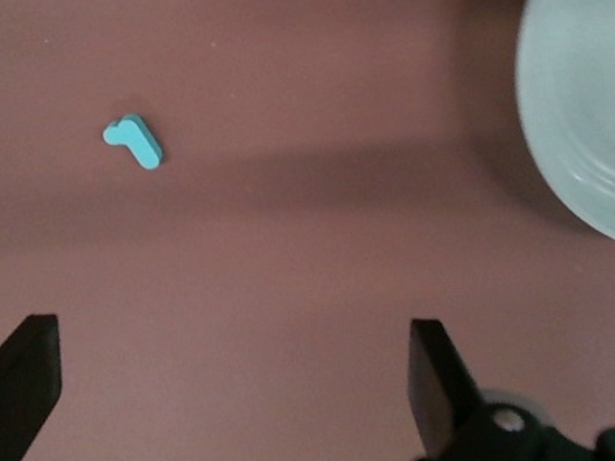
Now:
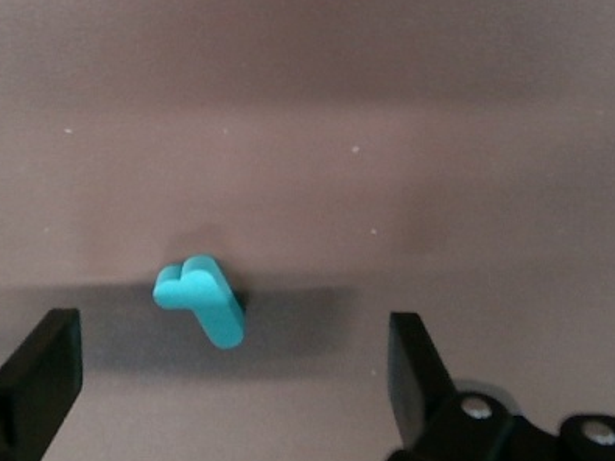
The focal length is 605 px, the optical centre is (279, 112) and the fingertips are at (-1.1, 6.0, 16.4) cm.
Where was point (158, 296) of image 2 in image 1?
[105, 138]
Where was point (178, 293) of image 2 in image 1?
[119, 136]
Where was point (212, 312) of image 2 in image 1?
[137, 144]
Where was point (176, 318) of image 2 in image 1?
[116, 149]
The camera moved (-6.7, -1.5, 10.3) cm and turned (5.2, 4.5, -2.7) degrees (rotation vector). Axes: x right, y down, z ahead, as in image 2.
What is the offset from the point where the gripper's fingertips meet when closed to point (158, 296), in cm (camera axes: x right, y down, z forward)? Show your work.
Match in image 1: (105, 138)
Lens distortion: small
Without the rotation = (105, 138) rotated by (-5.2, -4.5, 2.7) degrees = (48, 185)
Parallax in y = 185 - 296 = -111 px
Pixels from centre = 185 - 112 = 73 px
Depth = (focal length * move down - pixels from centre * move ahead) / parallax = (605 * (-1.5) - 73 * 10.3) / (-111) = (-907.5 - 751.9) / (-111) = -1659.4 / (-111) = 14.9 cm
Right of the camera = (x - centre x) * depth / focal length = (158 - 279) * 14.9 / 605 = -3.0 cm
Down from the camera = (y - centre y) * depth / focal length = (296 - 112) * 14.9 / 605 = 4.5 cm
From the fingertips = (right, down, depth) - fingertips = (-3.0, 4.5, 14.9) - (-1.1, 6.0, 16.4) = (-1.9, -1.5, -1.5) cm
If I closed now, would that point be between the fingertips? maybe
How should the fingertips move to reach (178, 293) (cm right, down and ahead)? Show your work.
Match in image 1: (119, 136)
Lens distortion: small
Without the rotation = (119, 136) rotated by (-5.2, -4.5, 2.7) degrees = (63, 184)
Parallax in x = 63 - 178 = -115 px
Pixels from centre = 63 - 279 = -216 px
Depth = (focal length * move right - pixels from centre * move ahead) / parallax = (605 * (-6.7) - (-216) * 10.3) / (-115) = (-4053.5 - (-2224.8)) / (-115) = -1828.7 / (-115) = 15.9 cm
Right of the camera = (x - centre x) * depth / focal length = (178 - 279) * 15.9 / 605 = -2.7 cm
Down from the camera = (y - centre y) * depth / focal length = (293 - 112) * 15.9 / 605 = 4.8 cm
From the fingertips = (right, down, depth) - fingertips = (-2.7, 4.8, 15.9) - (-1.1, 6.0, 16.4) = (-1.6, -1.2, -0.5) cm
If I closed now, would that point be between the fingertips? maybe
